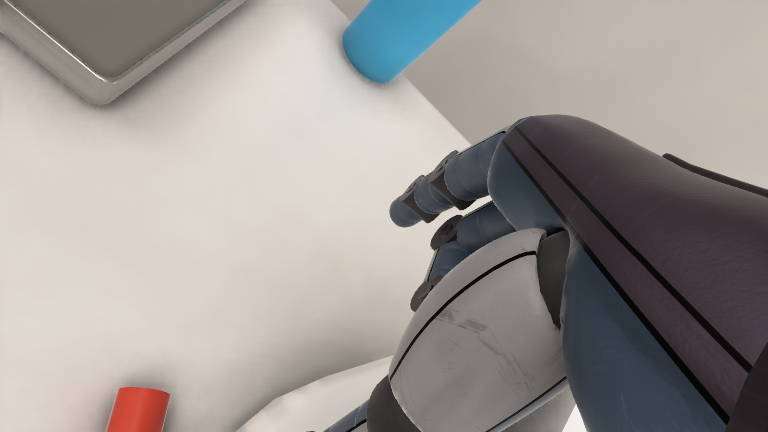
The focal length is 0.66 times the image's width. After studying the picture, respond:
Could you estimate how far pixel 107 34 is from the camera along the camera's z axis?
0.295 metres

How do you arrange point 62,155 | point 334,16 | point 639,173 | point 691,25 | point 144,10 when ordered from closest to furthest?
point 639,173 → point 62,155 → point 144,10 → point 334,16 → point 691,25

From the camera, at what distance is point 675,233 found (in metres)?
0.061

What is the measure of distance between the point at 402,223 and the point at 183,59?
0.221 metres

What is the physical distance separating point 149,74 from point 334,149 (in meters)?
0.132

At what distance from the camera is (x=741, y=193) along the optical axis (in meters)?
0.066

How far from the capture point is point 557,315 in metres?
0.074

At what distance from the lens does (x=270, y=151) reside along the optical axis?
13.39 inches

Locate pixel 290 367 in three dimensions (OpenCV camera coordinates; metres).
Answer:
(-0.053, 0.085, 0.288)

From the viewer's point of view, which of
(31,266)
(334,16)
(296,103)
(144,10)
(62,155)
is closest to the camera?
(31,266)

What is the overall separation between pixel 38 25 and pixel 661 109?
77.7 cm

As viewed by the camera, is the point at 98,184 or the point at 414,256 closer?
the point at 98,184

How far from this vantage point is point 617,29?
707 mm

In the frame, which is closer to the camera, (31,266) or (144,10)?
(31,266)

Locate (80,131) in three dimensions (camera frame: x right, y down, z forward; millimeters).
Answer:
(-158, -44, 266)

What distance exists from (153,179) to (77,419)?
0.124 m

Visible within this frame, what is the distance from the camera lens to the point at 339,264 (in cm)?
33.9

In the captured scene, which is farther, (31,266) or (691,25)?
(691,25)

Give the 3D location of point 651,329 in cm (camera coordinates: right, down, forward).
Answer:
(2.9, 1.2, 5.6)

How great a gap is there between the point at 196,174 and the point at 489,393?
0.260m

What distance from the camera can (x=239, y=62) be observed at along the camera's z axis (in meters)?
0.354

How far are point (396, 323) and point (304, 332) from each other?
7.3cm

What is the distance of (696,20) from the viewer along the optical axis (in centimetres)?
66.8
